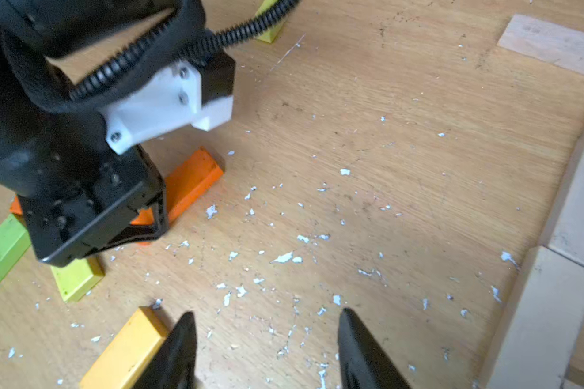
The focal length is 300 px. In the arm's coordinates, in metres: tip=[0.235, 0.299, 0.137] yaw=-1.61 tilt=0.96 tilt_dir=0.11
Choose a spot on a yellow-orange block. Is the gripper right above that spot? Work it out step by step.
Yellow-orange block: at (123, 356)
Going straight down, the gripper lands at: (298, 325)
Offset right in the picture ≈ -0.122 m
Offset up in the picture ≈ -0.020 m
Picture right, in the arm's axes = (cos(yaw), sin(yaw)) = (cos(-1.61), sin(-1.61)) = (-0.039, -0.999)
Picture up, in the arm's axes = (-sin(yaw), cos(yaw)) = (0.999, -0.039)
Move = offset right * picture right + offset up * picture up = -0.122 * (-0.039, -0.999) + (-0.020) * (0.999, -0.039) = (-0.015, 0.123) m
Target = tip + move = (0.235, 0.299) + (-0.015, 0.123) = (0.220, 0.422) m
Distance to move = sqrt((-0.015)^2 + 0.123^2) = 0.124 m
Lined up (within 0.02 m)? 0.124 >= 0.02, so no
